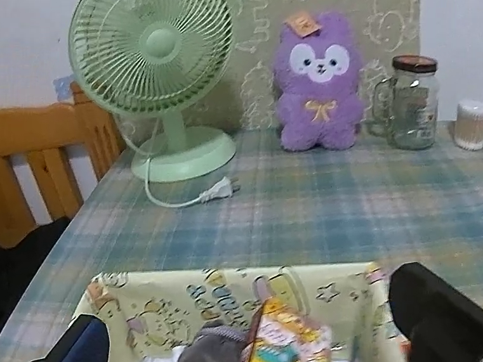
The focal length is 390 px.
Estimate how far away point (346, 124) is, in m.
0.58
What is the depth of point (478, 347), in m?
0.07
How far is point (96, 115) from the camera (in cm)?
64.4
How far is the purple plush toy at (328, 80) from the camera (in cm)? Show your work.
Real span ≈ 12.6 cm
Edge pixels: (277, 83), (358, 79)
Span in pixels = sqrt((358 - 277)^2 + (83 - 79)^2) = 81 px
Depth = focal length * real span / span in pixels = 390 * 12.6 / 81 = 60.7 cm
